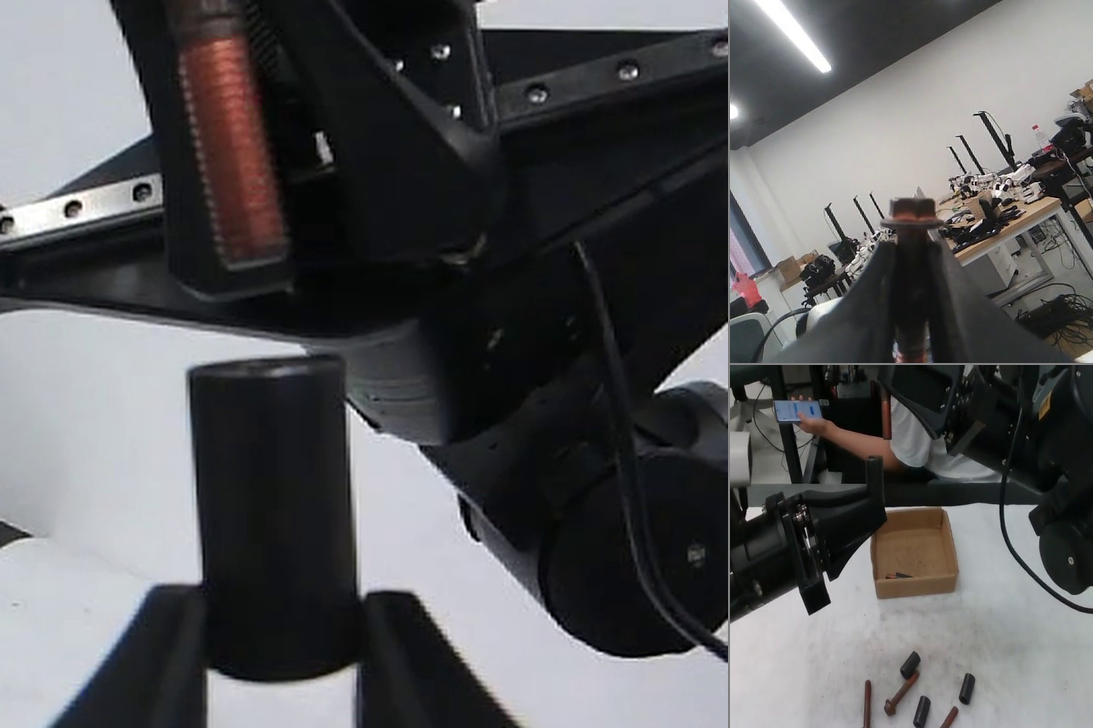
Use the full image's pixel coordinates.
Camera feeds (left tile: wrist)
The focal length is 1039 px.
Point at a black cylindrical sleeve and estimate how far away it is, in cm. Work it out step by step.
Pixel: (271, 515)
Opposite edges: (264, 360), (287, 682)
Size in the image = √((287 − 264)² + (682 − 360)²) = 323 px
True size ≈ 3.4 cm
Distance = focal length × true size ÷ size in the image = 1039 × 3.4 ÷ 323 = 10.9 cm
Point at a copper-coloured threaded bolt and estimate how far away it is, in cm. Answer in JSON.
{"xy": [226, 137], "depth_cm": 13.9}
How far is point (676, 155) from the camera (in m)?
0.181
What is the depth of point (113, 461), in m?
0.807
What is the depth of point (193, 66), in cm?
13.6
